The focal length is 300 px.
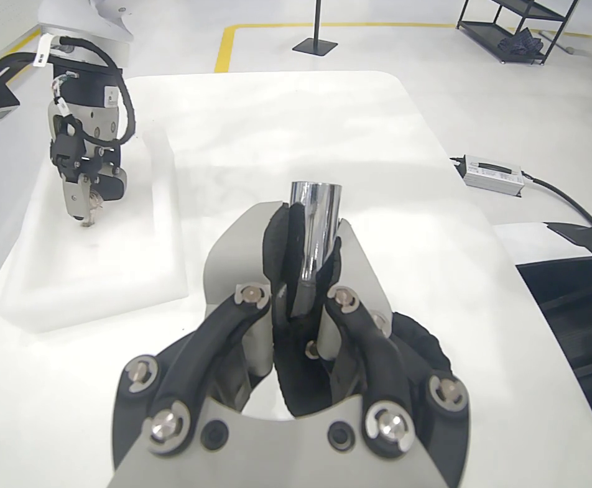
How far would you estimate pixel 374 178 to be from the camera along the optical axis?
16.95 inches

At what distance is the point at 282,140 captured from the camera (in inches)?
18.85

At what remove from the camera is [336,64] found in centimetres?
210.4

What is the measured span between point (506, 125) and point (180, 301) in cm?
207.4

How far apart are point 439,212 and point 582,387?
0.531 meters

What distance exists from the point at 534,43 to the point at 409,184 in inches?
114.46

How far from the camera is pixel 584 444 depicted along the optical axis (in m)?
0.244

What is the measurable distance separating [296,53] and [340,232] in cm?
255.5

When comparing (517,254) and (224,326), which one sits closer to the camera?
(224,326)

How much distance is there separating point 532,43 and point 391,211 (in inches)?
116.17

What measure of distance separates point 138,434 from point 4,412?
297 millimetres

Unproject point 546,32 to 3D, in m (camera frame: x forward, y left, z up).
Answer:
(2.678, -2.461, 2.058)

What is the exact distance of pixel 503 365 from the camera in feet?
0.930

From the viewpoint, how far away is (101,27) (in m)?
0.224

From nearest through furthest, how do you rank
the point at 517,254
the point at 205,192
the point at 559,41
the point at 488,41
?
the point at 205,192
the point at 517,254
the point at 488,41
the point at 559,41

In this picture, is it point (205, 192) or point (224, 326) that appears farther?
point (205, 192)

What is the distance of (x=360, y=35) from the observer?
2.467 metres

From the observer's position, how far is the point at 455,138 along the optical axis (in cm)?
160.0

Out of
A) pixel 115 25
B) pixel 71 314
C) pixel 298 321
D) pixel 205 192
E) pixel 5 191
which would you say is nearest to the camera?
pixel 298 321

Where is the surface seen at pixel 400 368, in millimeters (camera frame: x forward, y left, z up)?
(74, -25, -30)

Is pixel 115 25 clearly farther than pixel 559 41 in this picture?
No

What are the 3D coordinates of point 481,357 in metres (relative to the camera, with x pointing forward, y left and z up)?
(0.288, -0.176, -0.108)

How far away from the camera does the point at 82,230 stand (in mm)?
338
